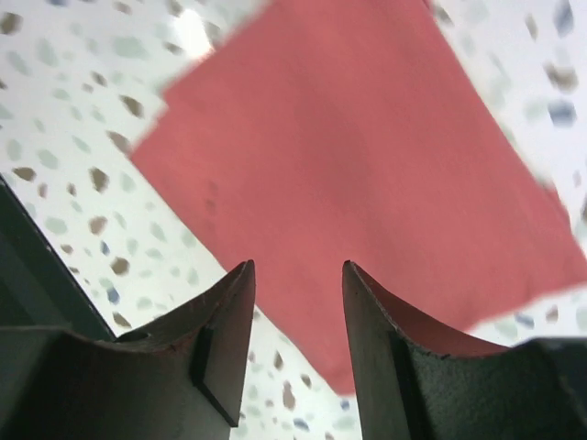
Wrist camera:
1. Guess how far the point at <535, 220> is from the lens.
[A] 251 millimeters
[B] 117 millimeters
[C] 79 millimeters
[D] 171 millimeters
[A] 251 millimeters
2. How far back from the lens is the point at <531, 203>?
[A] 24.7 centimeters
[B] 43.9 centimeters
[A] 24.7 centimeters
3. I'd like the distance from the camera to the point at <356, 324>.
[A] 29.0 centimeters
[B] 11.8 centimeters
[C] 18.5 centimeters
[B] 11.8 centimeters
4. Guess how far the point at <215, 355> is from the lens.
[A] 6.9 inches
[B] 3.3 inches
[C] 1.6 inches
[B] 3.3 inches
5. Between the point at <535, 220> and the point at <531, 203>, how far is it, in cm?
1.4 centimeters
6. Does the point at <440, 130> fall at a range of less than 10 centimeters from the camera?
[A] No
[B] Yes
[A] No
